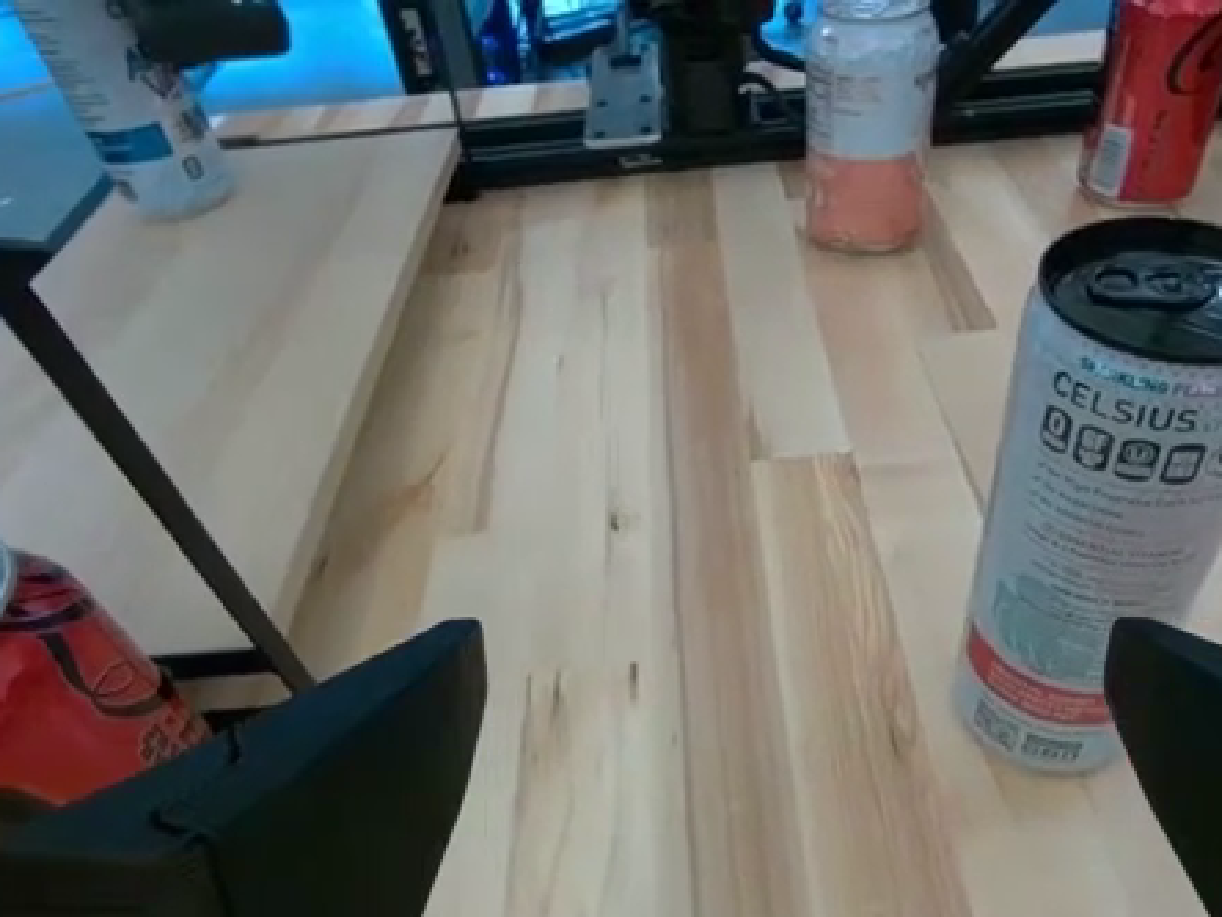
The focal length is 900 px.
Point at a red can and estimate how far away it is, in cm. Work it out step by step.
Location: (1182, 45)
Edges: (1105, 85), (1218, 110)
Size in pixels = sqrt((1218 - 1105)^2 + (110 - 85)^2) = 116 px
Physical size: about 7.1 cm
Distance from the camera = focal length * physical size / size in pixels = 900 * 7.1 / 116 = 55.1 cm
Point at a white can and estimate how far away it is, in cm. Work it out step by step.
Location: (130, 97)
Edges: (81, 122), (174, 69)
Size in pixels = sqrt((174 - 81)^2 + (122 - 69)^2) = 107 px
Physical size: about 5.3 cm
Distance from the camera = focal length * physical size / size in pixels = 900 * 5.3 / 107 = 44.6 cm
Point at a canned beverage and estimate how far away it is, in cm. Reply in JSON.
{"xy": [1168, 307], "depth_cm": 18.8}
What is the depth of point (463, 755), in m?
0.099
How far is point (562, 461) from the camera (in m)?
0.406
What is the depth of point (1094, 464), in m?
0.196
